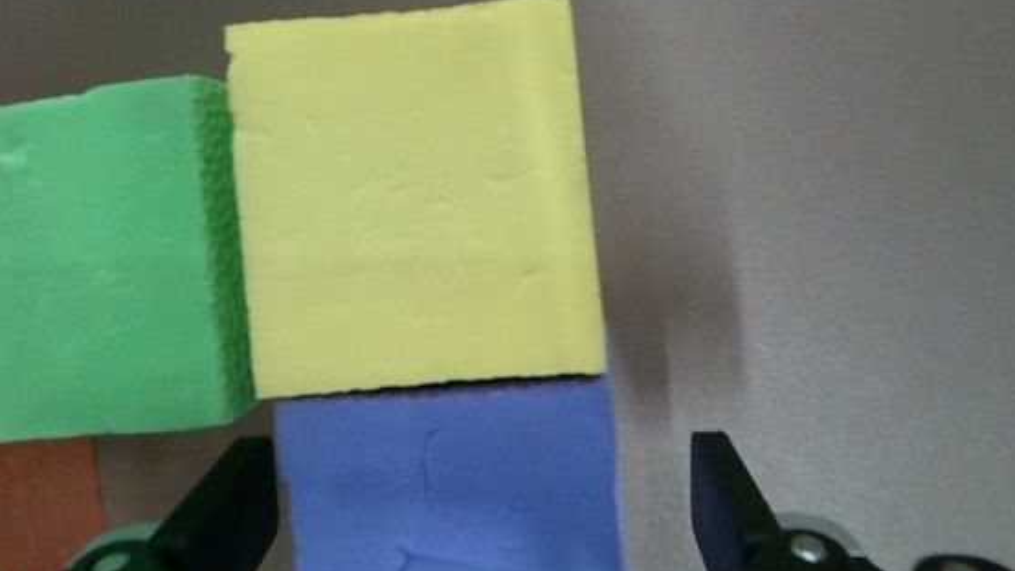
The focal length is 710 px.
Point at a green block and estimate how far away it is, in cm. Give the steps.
Location: (78, 281)
Edge pixels: (74, 96), (97, 433)
Apparent span = √((97 − 74)² + (433 − 96)²) = 338 px
Actual span ≈ 5.9 cm
Distance from the camera = focal length × actual span ÷ apparent span = 710 × 5.9 ÷ 338 = 12.4 cm
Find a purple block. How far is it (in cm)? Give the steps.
Location: (452, 502)
Edge pixels: (292, 521), (617, 498)
Apparent span = √((617 − 292)² + (521 − 498)²) = 326 px
Actual span ≈ 5.6 cm
Distance from the camera = focal length × actual span ÷ apparent span = 710 × 5.6 ÷ 326 = 12.2 cm
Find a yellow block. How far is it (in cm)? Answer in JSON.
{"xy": [412, 199], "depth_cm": 11.8}
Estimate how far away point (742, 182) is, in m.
0.175
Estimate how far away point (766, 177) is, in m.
0.175
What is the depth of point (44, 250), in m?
0.123
